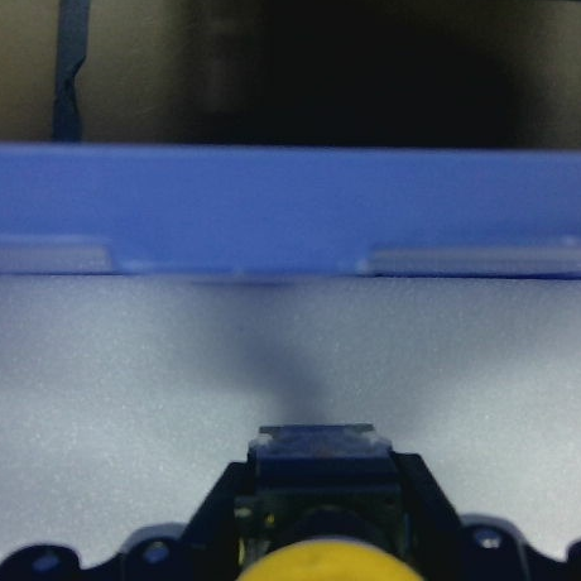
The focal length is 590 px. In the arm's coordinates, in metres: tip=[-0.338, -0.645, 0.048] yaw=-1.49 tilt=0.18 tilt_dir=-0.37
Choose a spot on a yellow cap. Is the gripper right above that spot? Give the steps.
Yellow cap: at (322, 558)
Where the gripper would land: (319, 489)
Offset right in the image ≈ -0.008 m
Offset up in the image ≈ 0.006 m (measured parallel to the ground, though from here the point appears below the landing spot)
Image right, in the arm's axes = (cos(yaw), sin(yaw)) = (cos(-1.49), sin(-1.49)) = (0.081, -0.997)
Image up, in the arm's axes = (-sin(yaw), cos(yaw)) = (0.997, 0.081)
Move = offset right · image right + offset up · image up = -0.008 · (0.081, -0.997) + 0.006 · (0.997, 0.081) = (0.005, 0.008) m
Goal = tip + move = (-0.338, -0.645) + (0.005, 0.008) = (-0.333, -0.637) m
Length of the move = √(0.005² + 0.008²) = 0.009 m
Lined up (within 0.02 m)? 0.009 < 0.02, so yes
